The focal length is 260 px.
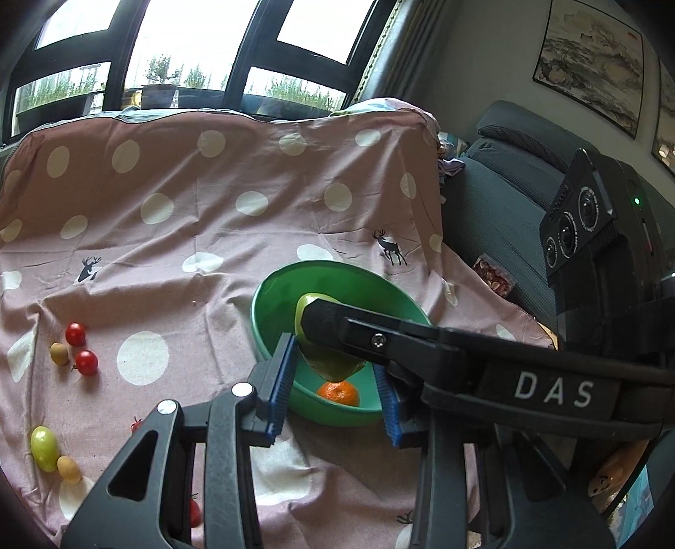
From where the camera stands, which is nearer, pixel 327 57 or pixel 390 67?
pixel 390 67

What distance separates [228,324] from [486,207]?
2.479 ft

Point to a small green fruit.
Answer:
(44, 449)

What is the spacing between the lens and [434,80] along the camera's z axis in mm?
1010

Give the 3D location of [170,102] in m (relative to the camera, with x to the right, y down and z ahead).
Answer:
(-0.783, -0.809, 0.809)

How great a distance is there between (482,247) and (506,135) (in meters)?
0.54

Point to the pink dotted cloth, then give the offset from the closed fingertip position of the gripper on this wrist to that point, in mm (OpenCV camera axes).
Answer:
(190, 254), offset (-236, -71, 236)

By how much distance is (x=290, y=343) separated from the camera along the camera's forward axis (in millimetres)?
111

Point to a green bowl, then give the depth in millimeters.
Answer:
(270,296), 284 millimeters

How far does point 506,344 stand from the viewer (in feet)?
0.14

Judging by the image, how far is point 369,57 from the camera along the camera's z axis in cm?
102.1

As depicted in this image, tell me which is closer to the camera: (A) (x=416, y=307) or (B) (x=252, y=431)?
(B) (x=252, y=431)

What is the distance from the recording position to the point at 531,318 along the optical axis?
0.51m

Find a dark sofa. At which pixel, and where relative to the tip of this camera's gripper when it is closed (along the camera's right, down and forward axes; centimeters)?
(498,190), offset (52.2, -31.5, 56.4)

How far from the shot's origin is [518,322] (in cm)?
53.2

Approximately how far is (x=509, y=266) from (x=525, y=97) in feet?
2.86

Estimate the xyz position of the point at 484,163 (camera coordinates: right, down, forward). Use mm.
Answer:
(549, -426, 798)

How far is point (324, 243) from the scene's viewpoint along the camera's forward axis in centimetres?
51.4

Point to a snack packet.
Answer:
(492,277)

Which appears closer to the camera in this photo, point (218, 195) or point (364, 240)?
point (218, 195)

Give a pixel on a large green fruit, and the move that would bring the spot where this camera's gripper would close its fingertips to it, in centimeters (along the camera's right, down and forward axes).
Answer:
(329, 361), offset (-0.4, 0.4, -1.8)

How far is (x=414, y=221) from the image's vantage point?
0.62 metres

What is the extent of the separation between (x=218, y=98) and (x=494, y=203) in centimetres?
122.3
